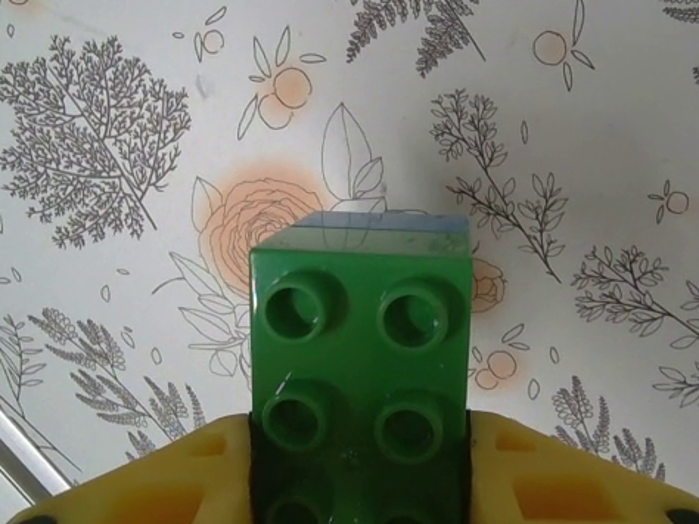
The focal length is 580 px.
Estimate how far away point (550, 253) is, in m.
0.156
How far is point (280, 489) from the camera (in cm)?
8.5
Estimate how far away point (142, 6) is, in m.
0.154
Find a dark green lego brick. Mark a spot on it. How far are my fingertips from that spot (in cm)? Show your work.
Where the fingertips would meet: pixel (358, 447), depth ≈ 9.3 cm
Dark green lego brick: pixel (362, 309), depth ≈ 7.9 cm
Forward = object depth - fingertip depth = 7.9 - 9.3 = -1.4 cm
Right of the fingertips ≈ 0.0 cm
Down from the fingertips ≈ -2.5 cm
Straight-line distance = √(forward² + right² + down²) = √((-1.4)² + 0.0² + (-2.5)²) = 2.9 cm
